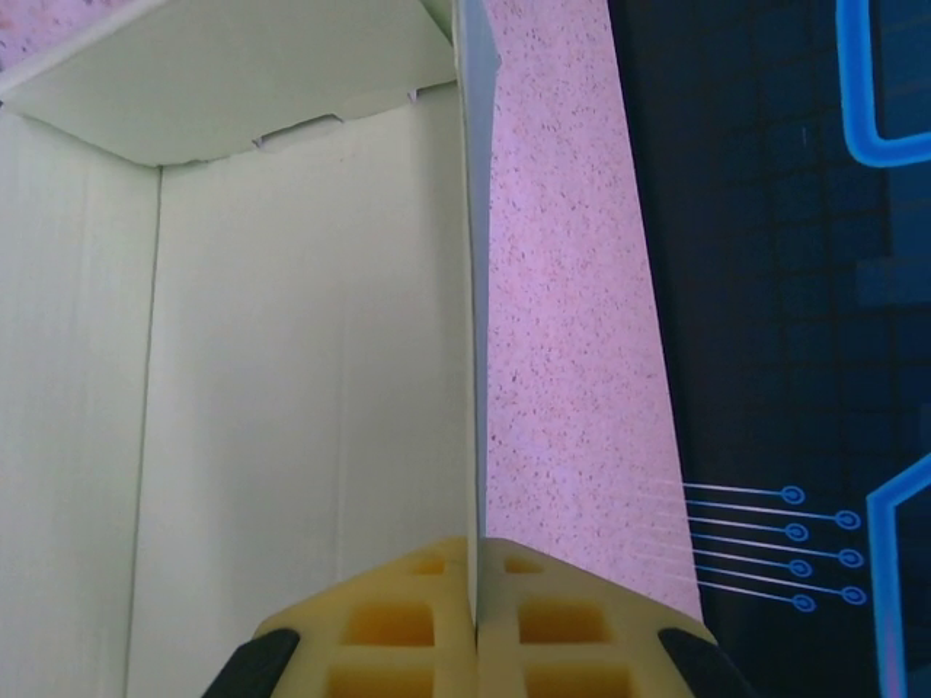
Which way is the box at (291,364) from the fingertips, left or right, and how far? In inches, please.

1.7 inches to the left.

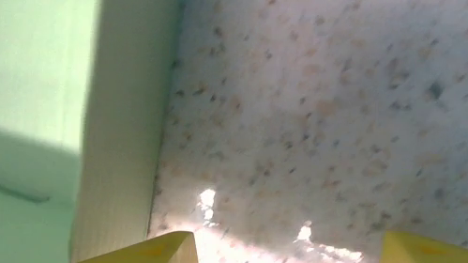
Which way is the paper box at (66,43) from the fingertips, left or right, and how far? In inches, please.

2.6 inches to the left.

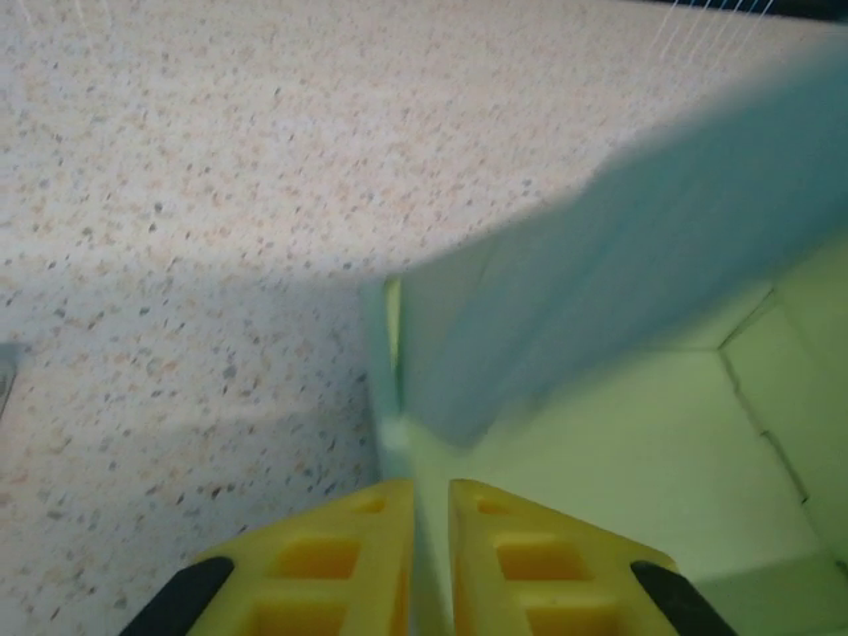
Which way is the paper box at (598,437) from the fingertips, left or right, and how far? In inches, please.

2.2 inches to the right.

